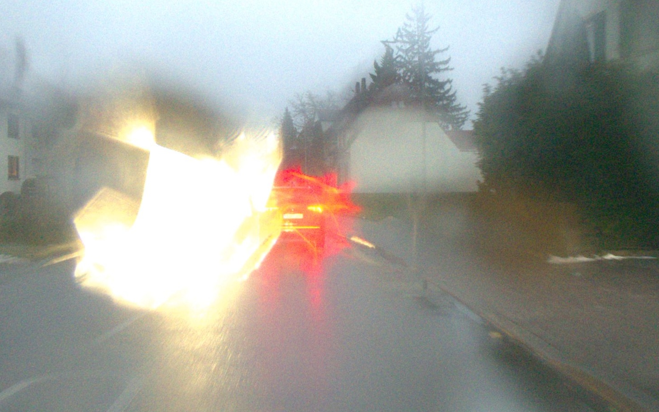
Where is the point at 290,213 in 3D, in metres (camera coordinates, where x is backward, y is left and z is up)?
(-19.19, 1.00, -0.17)

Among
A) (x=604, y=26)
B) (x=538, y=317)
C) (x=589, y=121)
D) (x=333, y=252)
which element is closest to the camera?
(x=538, y=317)

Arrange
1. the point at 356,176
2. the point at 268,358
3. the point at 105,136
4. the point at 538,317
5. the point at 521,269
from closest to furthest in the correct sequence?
the point at 268,358 → the point at 538,317 → the point at 521,269 → the point at 105,136 → the point at 356,176

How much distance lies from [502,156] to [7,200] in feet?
125

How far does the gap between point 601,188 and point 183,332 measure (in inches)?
378

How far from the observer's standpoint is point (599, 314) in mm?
8741

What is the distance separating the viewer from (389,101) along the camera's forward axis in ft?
208

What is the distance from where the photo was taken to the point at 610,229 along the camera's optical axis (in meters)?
14.8

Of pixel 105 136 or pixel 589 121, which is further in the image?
pixel 105 136

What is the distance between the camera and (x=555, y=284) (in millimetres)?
11230

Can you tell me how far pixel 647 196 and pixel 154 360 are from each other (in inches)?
405

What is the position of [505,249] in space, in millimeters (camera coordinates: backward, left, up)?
(-17336, -4150, -964)

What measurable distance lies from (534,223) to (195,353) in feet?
32.1

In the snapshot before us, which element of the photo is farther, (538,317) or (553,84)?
(553,84)

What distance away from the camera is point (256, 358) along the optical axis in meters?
7.07

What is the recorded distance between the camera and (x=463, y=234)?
2129 centimetres

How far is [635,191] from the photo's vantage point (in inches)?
561

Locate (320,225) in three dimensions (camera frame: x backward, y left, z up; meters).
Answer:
(-19.26, 0.24, -0.49)

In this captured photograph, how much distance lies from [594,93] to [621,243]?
2941mm

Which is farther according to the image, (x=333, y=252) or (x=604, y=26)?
(x=604, y=26)

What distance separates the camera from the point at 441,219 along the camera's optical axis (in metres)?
23.7

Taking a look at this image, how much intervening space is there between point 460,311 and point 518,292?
1324 millimetres

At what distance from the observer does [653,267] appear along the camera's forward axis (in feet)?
41.8
